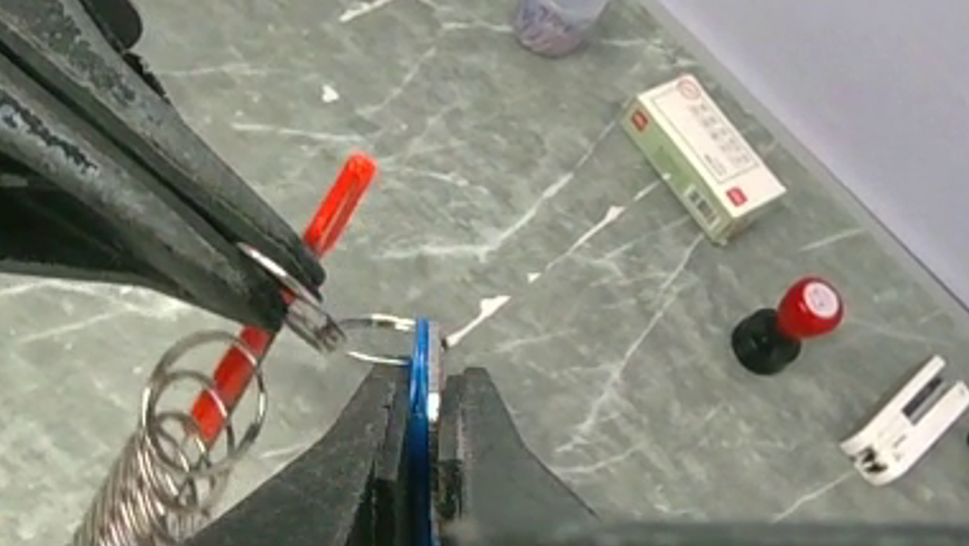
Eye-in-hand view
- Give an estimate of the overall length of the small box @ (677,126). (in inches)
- At its longest, the small box @ (677,126) measures roughly 4.4 in.
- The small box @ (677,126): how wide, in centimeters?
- To fit around the small box @ (677,126), the fingers should spread 5.9 cm.
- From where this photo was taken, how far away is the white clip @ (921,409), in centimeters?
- The z-distance from the camera to the white clip @ (921,409) is 65.0 cm.
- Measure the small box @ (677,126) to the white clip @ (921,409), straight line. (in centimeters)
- The small box @ (677,126) and the white clip @ (921,409) sit about 24.6 cm from each other.
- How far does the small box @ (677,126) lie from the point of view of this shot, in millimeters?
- In camera coordinates, the small box @ (677,126) has a depth of 689 mm.
